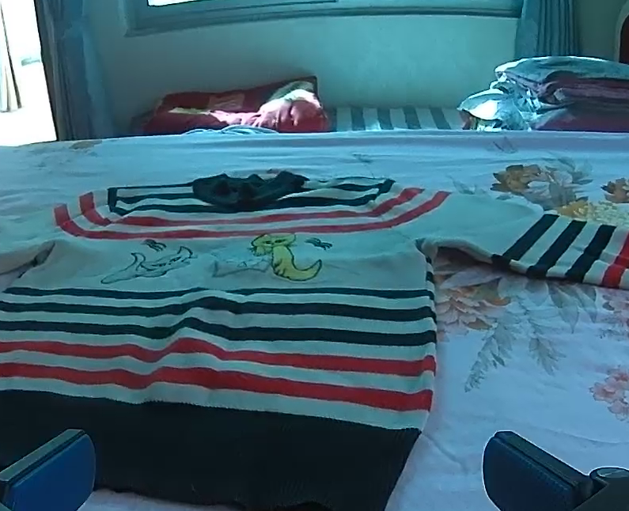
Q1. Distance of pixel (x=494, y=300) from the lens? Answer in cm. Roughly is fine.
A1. 55

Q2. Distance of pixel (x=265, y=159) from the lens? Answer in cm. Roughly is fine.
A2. 94

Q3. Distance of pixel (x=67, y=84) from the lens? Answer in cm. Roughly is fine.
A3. 227

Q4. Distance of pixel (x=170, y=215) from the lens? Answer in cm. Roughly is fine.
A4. 75

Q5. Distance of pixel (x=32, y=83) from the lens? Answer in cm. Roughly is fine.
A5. 376

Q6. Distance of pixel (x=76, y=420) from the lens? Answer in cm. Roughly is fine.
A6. 41

